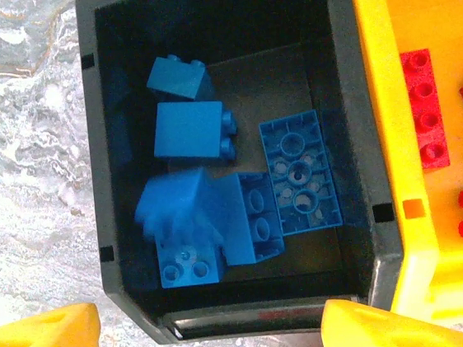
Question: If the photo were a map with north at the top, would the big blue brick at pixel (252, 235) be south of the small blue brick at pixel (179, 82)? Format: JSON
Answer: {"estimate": "yes"}

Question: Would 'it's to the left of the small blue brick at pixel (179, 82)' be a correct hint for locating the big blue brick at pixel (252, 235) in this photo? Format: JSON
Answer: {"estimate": "no"}

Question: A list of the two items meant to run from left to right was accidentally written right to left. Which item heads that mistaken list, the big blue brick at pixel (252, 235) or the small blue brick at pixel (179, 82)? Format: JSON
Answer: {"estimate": "the big blue brick"}

